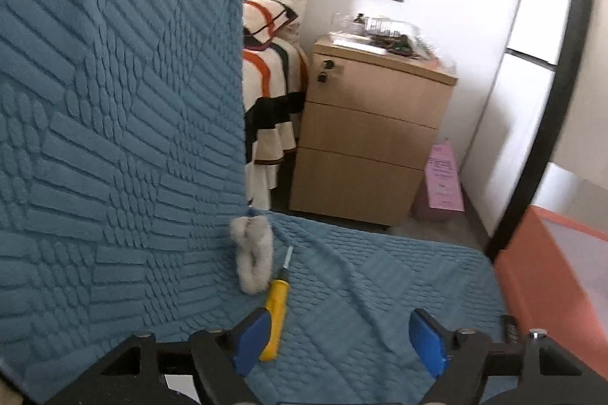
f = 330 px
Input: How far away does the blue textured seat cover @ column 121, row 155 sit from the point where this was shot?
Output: Looks like 16.9 centimeters.
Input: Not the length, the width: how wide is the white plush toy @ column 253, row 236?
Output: It measures about 4.3 centimeters.
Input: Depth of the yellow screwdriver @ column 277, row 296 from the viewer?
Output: Looks like 33.2 centimeters.
